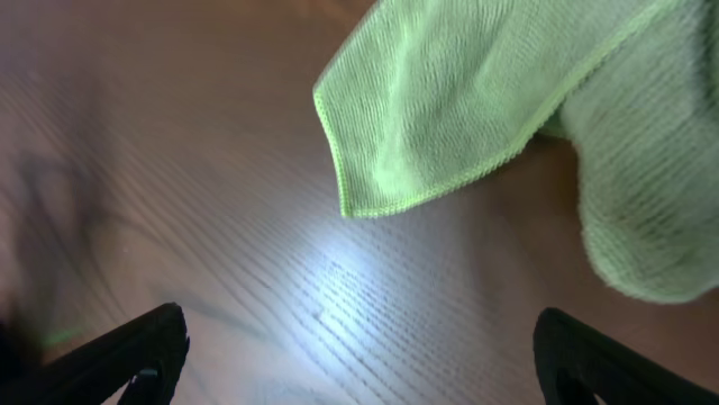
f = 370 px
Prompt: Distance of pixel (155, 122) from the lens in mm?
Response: 259 mm.

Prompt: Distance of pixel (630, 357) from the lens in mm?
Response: 66 mm.

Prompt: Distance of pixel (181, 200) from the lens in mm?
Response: 251 mm.

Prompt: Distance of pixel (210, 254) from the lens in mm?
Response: 241 mm.

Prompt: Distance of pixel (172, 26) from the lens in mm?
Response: 250 mm.

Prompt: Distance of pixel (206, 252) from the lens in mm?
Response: 243 mm.

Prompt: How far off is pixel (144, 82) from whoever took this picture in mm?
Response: 263 mm.

